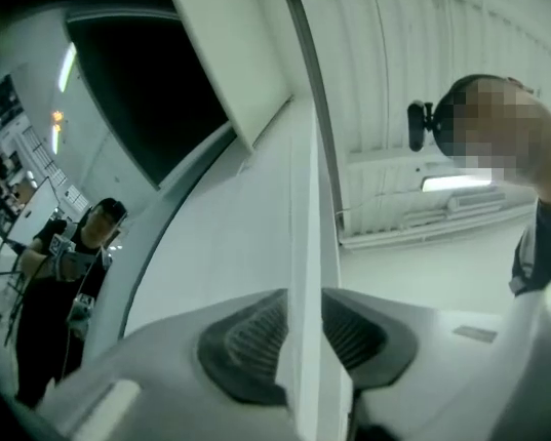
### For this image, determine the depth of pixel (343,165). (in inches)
50.3 inches

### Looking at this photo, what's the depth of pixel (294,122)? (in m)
0.495 metres

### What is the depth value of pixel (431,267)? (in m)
1.512 metres

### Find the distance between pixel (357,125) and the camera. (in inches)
43.9 inches

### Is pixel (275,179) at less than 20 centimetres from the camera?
no

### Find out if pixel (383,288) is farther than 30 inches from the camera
yes

